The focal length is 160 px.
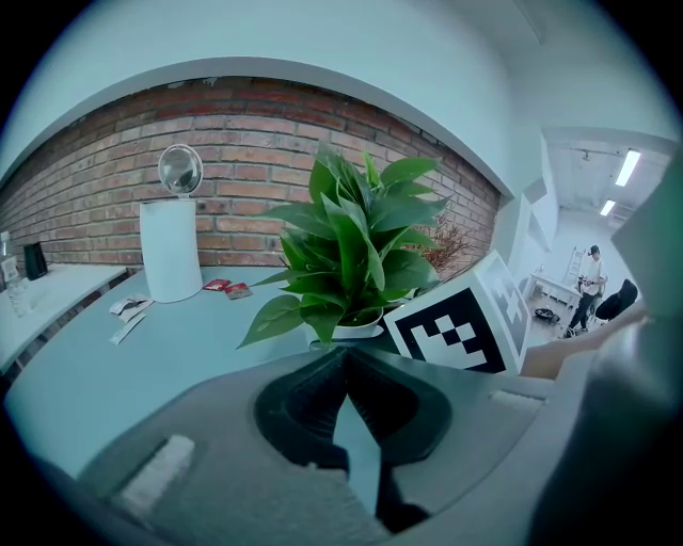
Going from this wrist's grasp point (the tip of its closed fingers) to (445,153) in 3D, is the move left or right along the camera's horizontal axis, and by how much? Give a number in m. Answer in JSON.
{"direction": "right", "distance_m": 0.520}

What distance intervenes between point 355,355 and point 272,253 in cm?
52.3

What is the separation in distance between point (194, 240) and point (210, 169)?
0.897 ft

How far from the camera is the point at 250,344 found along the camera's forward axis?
0.215m

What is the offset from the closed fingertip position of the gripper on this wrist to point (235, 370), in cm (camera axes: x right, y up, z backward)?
(-14.8, -7.7, -5.7)

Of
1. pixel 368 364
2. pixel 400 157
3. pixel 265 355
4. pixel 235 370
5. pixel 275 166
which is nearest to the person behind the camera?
pixel 368 364

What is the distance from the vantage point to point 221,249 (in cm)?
46.6

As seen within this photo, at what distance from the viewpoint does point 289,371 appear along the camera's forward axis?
7.1 cm

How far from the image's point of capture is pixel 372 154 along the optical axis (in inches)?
21.11

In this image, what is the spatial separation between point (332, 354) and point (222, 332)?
0.240 metres

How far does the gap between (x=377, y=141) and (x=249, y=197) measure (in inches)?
20.39

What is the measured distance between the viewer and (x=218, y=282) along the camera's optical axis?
0.370 m

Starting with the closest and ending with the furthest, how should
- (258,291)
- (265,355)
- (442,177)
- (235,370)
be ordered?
(235,370), (265,355), (258,291), (442,177)

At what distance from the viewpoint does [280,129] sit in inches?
15.92

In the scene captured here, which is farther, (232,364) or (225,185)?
(225,185)

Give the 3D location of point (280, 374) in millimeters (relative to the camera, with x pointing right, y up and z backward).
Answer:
(-31, -51, -67)

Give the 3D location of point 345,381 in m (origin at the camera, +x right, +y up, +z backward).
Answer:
(0.001, -0.075, -0.097)

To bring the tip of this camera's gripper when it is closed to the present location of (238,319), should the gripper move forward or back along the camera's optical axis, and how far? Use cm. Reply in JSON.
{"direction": "forward", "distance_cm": 15.3}

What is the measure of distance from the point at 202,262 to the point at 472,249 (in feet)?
4.907

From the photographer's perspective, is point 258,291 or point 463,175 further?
point 463,175

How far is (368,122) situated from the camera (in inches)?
19.01

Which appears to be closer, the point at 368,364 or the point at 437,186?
the point at 368,364

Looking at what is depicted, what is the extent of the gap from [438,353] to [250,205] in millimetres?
584

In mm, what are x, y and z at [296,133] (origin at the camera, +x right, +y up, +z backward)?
(-156, 456, -427)

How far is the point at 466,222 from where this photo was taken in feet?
2.797

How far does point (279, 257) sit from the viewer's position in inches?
21.60

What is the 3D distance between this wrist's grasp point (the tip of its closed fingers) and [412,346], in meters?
0.052
